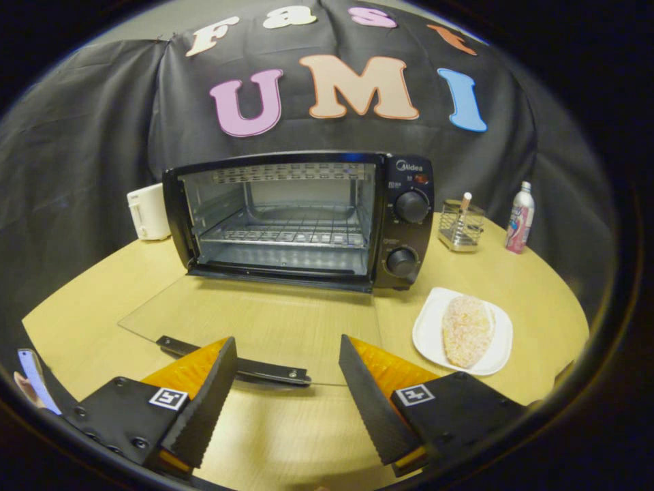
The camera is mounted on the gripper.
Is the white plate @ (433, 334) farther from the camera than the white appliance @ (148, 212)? No.
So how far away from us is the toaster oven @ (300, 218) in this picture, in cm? ~46.2 cm.
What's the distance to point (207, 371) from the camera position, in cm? ~8.5 cm.
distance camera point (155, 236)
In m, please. ~0.457 m.
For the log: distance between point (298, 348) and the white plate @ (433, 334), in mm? ~153 mm.
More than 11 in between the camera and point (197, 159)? Yes.
